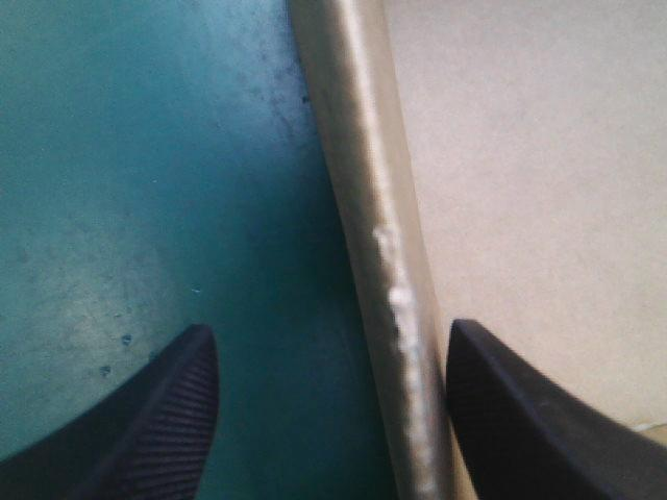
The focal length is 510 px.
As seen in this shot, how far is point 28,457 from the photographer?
6.8 cm

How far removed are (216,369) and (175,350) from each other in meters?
0.018

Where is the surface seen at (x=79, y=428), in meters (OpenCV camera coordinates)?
(-0.036, 0.030, 0.076)

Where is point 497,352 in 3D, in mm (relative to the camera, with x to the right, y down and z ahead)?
(32, 25, 99)

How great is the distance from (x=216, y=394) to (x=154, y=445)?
0.035 m

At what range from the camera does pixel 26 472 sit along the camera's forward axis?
0.209ft

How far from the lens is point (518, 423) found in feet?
0.265

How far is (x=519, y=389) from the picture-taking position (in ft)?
0.283

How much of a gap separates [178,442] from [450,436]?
58mm

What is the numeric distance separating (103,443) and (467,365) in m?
0.067

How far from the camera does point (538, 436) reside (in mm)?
74

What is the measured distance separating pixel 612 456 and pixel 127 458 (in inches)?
2.50

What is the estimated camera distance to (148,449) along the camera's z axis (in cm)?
7.8

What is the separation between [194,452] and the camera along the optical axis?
10.1 cm

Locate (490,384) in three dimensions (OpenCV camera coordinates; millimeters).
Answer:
(29, 29, 92)

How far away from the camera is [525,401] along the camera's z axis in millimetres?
82

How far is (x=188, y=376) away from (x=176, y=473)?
0.053 ft

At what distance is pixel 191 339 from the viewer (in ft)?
0.345
